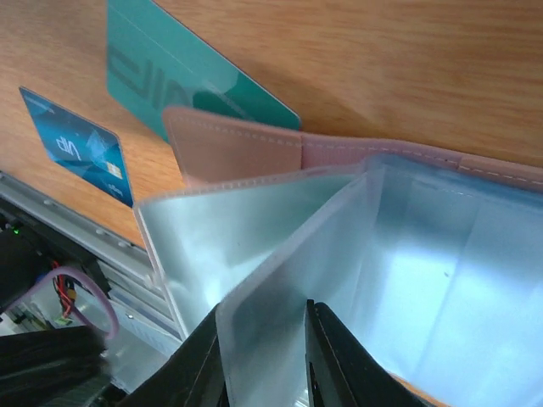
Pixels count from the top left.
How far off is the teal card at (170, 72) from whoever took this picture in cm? Approximately 12.4 cm
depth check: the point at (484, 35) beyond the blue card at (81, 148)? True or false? False
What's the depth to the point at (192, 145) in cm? Approximately 13.9 cm
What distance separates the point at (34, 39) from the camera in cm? Approximately 16.0 cm
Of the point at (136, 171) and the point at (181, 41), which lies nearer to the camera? The point at (181, 41)
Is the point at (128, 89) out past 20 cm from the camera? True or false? False
